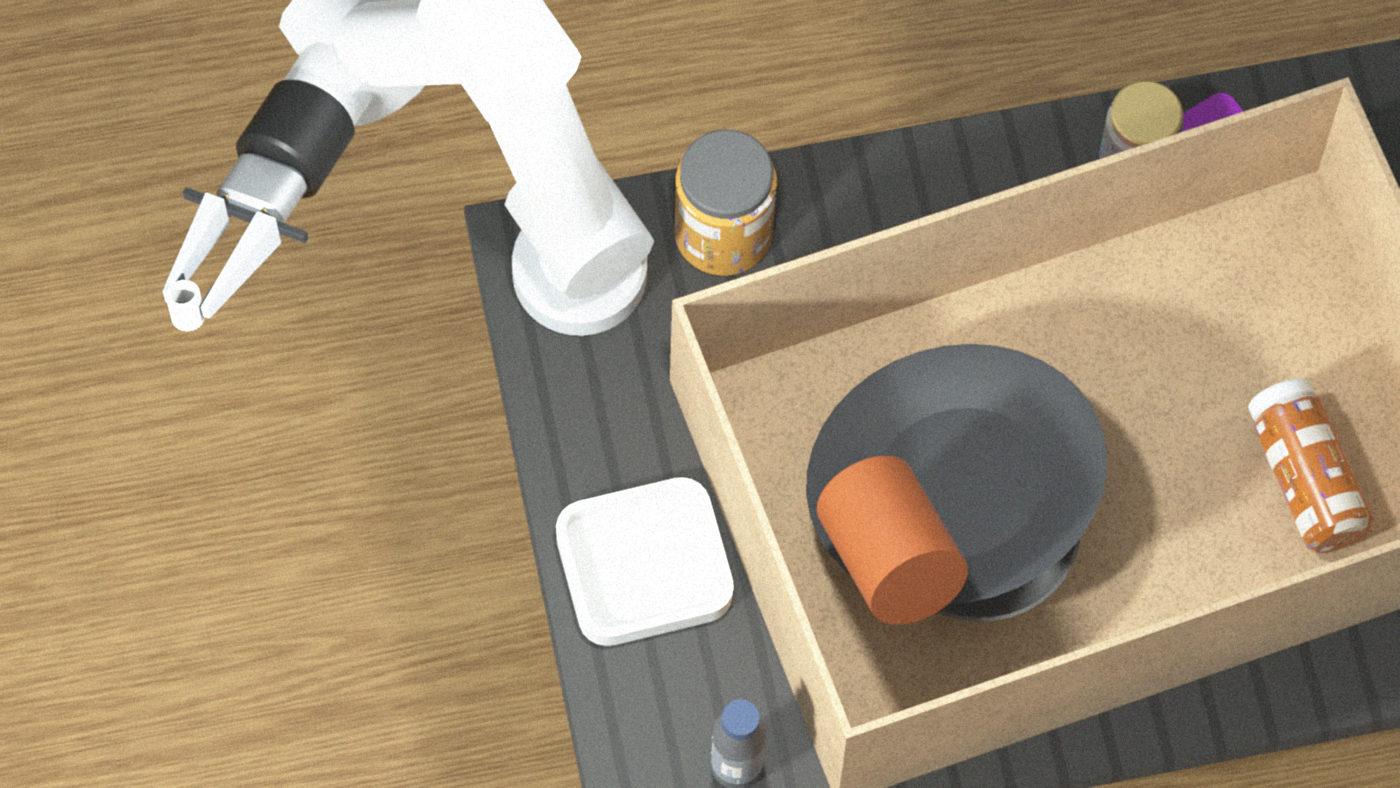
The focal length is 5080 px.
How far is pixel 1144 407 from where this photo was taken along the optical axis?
4301 mm

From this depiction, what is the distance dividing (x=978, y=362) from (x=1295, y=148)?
33.9 cm

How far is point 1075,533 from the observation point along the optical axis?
4130mm

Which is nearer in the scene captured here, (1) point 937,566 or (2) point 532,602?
(1) point 937,566

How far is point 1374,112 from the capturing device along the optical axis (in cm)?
441.4

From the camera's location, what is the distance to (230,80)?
16.653ft

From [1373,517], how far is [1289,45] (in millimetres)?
959

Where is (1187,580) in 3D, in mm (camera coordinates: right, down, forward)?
(407, 156, 4242)

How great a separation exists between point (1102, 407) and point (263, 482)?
98.1cm

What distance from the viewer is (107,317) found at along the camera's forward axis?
16.324 feet

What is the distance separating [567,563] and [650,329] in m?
0.233

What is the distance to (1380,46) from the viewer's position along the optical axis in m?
4.438

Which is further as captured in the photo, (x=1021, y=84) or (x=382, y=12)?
(x=1021, y=84)

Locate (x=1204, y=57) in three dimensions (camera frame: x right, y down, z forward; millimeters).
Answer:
(507, -338, 5104)

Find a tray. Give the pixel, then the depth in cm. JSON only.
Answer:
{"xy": [644, 561], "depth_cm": 424.0}

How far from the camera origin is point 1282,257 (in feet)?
14.293

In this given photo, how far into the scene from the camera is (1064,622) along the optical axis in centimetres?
422.6

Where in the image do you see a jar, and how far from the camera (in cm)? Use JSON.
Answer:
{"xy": [725, 202], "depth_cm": 423.0}
